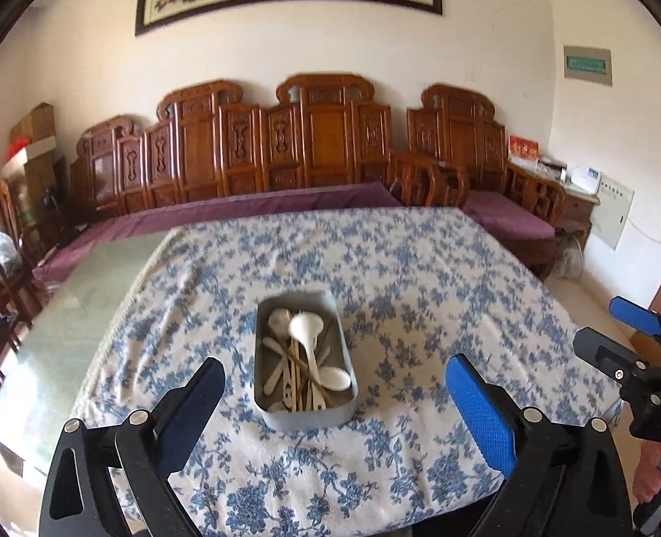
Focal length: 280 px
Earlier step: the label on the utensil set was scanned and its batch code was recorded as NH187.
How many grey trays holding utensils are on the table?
There is one grey tray holding utensils.

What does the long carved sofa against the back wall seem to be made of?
It seems to be made of polished brown wood, with a purple seat covering.

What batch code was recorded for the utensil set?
The batch code recorded was NH187.

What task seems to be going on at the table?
You seem to be handling or sorting spoons and other utensils in a tray, though none is in your grip yet.

Tell me how far it is between the blue-flowered tablecloth at (426, 289) and the carved wooden bench at (292, 146). (in metres) Use a full sentence.
A straight line from the blue-flowered tablecloth at (426, 289) to the carved wooden bench at (292, 146) would be 1.13 m long.

What depth would a depth sensor at the camera report for the carved wooden bench at (292, 146) in metres? Use a full sentence.
The z-distance from the camera to the carved wooden bench at (292, 146) is 1.34 m.

